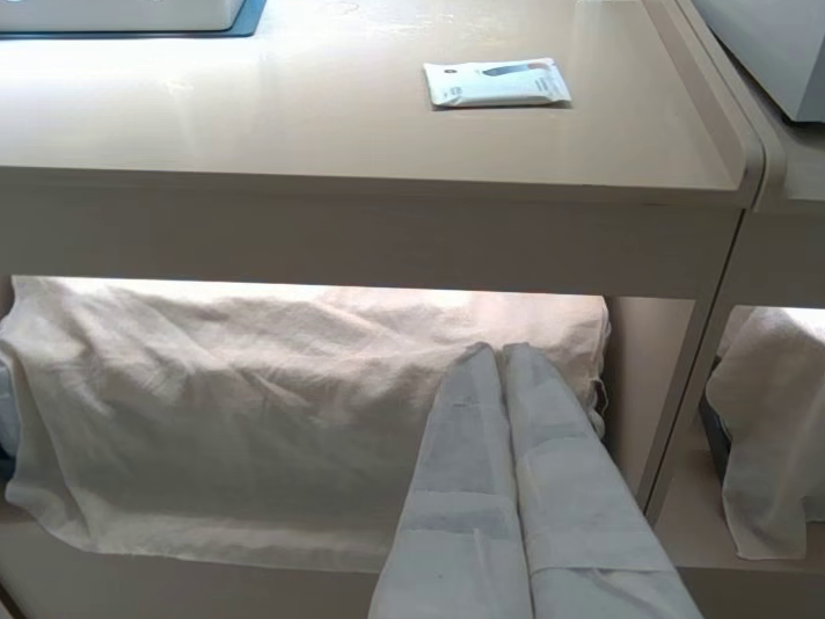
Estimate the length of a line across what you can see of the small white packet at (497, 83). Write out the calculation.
True span ≈ 12.1 cm
Edges: (429, 87), (563, 80)
Span in the image = √((563 − 429)² + (87 − 80)²) = 134 px
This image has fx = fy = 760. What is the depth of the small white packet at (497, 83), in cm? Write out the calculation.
Distance = focal length × true span / span in the image = 760 × 12.1 / 134 = 68.6 cm
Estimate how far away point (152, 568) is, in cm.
96.0
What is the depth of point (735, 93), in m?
0.621
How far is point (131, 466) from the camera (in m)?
0.937
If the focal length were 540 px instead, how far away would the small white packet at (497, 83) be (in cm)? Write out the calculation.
Distance = focal length × true span / span in the image = 540 × 12.1 / 134 = 48.8 cm
